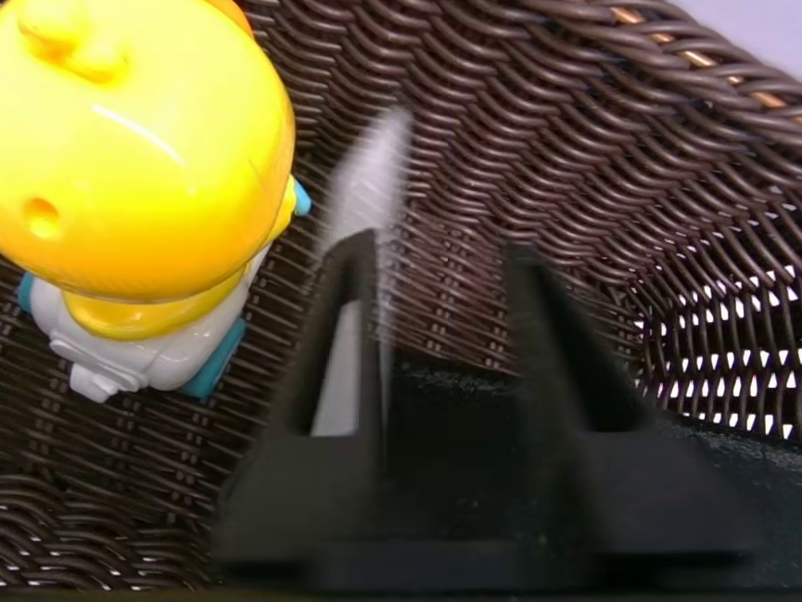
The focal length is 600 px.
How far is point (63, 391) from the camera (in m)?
0.178
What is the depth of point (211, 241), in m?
0.087
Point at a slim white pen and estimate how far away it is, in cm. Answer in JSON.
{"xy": [370, 176], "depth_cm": 20.6}
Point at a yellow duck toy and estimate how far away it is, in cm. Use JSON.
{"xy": [115, 130], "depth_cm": 7.6}
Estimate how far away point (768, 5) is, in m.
0.135
